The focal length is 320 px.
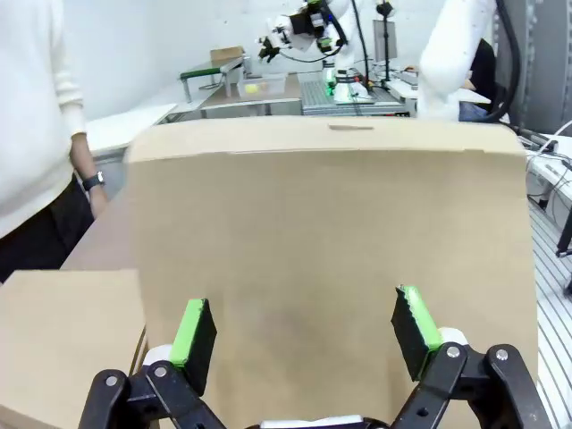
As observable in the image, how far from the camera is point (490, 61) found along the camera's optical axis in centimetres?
165.8

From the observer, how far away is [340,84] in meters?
1.670

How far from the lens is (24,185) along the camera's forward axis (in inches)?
16.99

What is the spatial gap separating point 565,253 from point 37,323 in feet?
2.507

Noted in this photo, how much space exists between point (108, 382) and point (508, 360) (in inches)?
4.96

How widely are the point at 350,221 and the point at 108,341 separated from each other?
207 mm

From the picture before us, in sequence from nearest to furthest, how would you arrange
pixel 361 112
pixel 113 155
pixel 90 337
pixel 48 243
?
pixel 90 337
pixel 48 243
pixel 113 155
pixel 361 112

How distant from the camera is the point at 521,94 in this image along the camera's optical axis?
264.9 centimetres

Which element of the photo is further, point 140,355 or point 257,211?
point 140,355

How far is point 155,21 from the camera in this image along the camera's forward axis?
9.140ft

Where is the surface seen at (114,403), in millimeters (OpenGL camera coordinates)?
(-49, -53, -73)

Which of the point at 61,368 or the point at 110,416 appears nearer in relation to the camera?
the point at 110,416

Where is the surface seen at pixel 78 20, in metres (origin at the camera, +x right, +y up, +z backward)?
(-1.578, 1.513, -1.758)

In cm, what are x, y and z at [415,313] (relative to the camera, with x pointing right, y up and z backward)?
(5.0, -3.7, -11.6)

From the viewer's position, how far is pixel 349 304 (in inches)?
5.97

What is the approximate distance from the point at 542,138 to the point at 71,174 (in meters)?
1.337

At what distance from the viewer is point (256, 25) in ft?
9.226

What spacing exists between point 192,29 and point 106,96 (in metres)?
1.207

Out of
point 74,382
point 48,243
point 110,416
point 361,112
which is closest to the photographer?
point 110,416

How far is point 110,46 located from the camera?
86.85 inches

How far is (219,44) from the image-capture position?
9.606 ft

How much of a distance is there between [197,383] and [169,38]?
3.623m

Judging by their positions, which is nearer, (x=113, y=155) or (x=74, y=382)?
(x=74, y=382)
